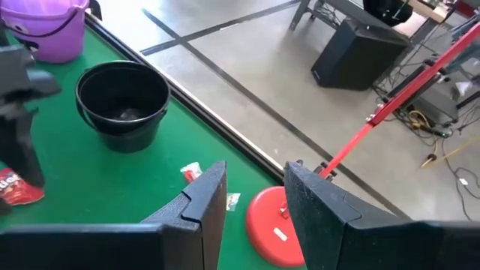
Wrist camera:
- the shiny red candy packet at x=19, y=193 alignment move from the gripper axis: Left: 341 mm, then down: 157 mm
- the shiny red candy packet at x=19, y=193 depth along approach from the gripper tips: 211 mm
